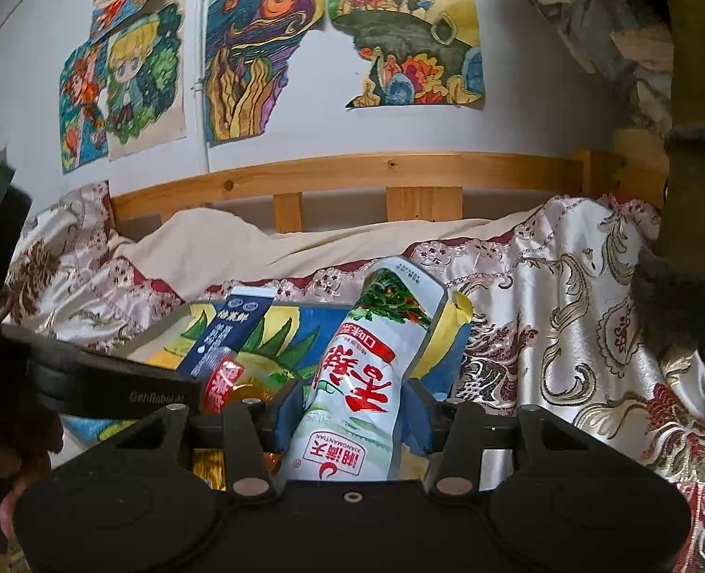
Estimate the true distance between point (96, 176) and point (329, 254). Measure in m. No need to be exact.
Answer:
0.71
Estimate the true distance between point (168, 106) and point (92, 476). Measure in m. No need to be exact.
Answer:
0.77
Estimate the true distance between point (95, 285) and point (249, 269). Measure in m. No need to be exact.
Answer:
0.26
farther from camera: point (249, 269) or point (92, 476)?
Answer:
point (249, 269)
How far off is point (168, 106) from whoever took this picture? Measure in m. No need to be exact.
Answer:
0.59
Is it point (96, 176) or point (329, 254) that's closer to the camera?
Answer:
point (329, 254)
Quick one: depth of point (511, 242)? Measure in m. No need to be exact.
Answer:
0.41
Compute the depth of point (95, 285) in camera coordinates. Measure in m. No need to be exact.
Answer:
0.43
